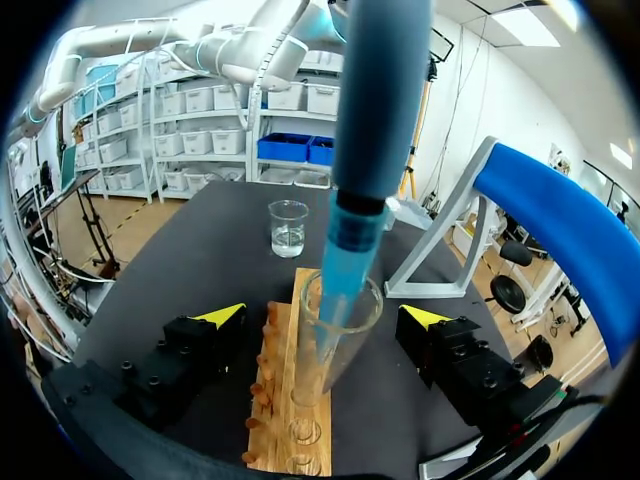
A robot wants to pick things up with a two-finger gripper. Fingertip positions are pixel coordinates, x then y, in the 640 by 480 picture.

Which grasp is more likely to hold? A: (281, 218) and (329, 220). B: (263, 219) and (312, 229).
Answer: B

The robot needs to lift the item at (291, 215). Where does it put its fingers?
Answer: [[262, 223], [312, 225]]

